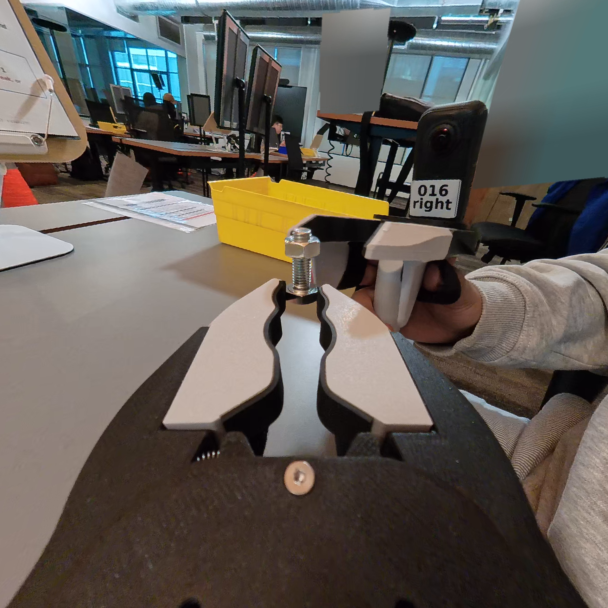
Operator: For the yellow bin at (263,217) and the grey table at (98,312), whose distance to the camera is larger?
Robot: the yellow bin
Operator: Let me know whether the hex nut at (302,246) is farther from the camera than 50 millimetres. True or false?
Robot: true
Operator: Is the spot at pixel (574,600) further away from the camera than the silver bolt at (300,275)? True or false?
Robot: false
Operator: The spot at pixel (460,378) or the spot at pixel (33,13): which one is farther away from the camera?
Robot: the spot at pixel (33,13)
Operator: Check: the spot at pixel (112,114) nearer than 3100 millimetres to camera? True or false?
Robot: false
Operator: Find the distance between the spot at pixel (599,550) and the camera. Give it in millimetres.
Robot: approximately 141 millimetres
